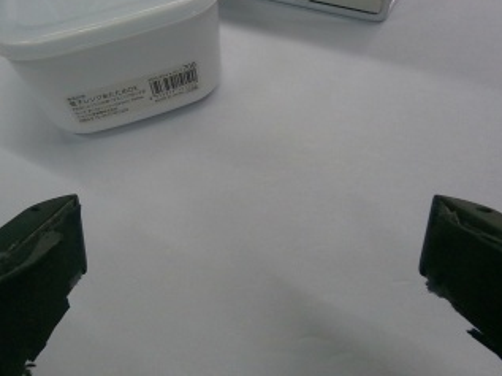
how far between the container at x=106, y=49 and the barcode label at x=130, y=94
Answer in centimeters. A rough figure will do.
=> About 3 centimeters, straight-line.
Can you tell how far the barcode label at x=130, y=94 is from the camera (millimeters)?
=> Depth: 176 millimeters.
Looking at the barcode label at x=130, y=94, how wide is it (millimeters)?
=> Somewhere near 16 millimeters.
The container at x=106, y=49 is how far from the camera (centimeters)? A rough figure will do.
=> Around 15 centimeters.
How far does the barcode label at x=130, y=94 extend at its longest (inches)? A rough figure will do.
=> close to 3 inches
